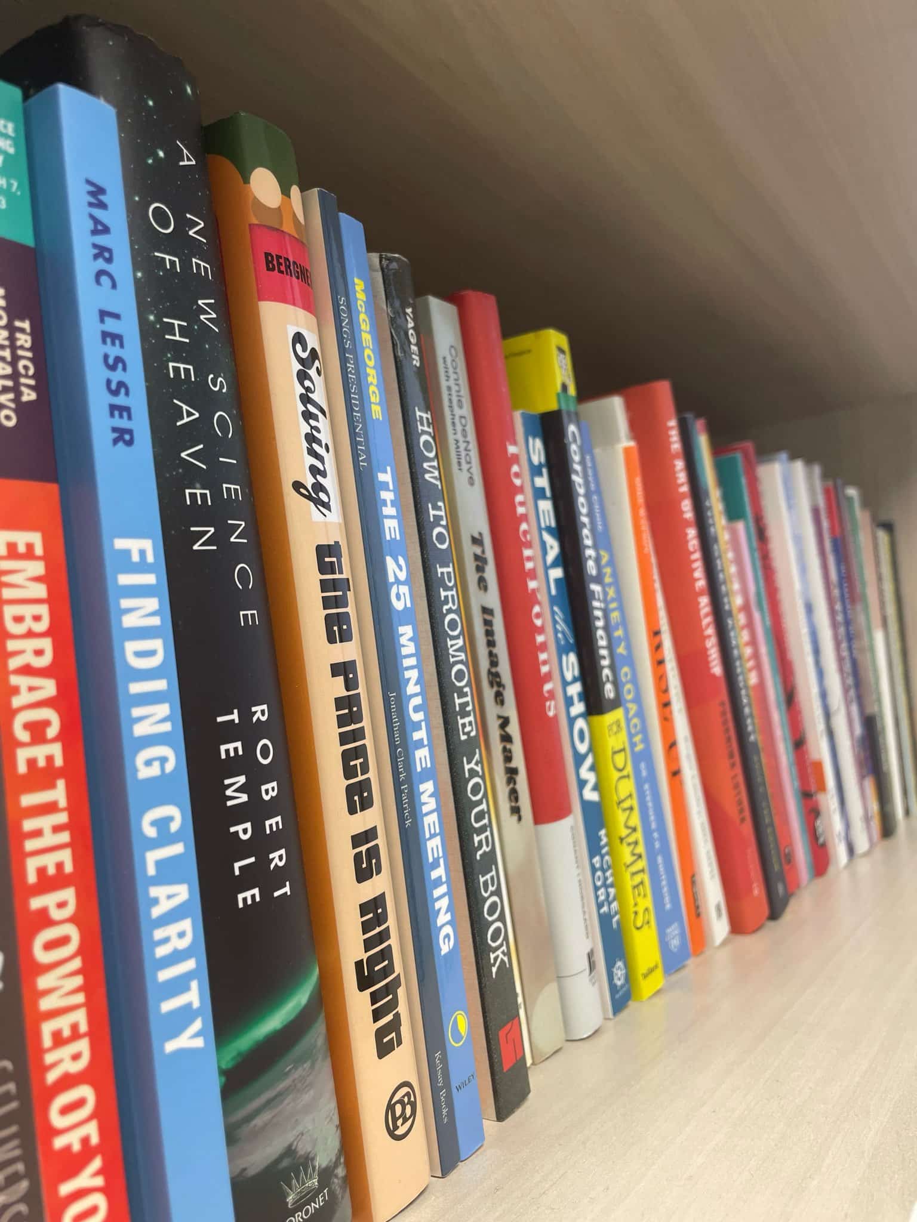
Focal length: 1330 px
Tell me by how much the red book spine at <697, 650> is farther from the camera than the black book spine at <459, 700>. Use cm.
around 12.4 cm
How far away from the viewer does the thick paperback book at <406, 705> sit, in cm?
around 32.2 cm
How far away from the viewer does the spot at pixel <413, 475> sit, in cm?
around 34.2 cm
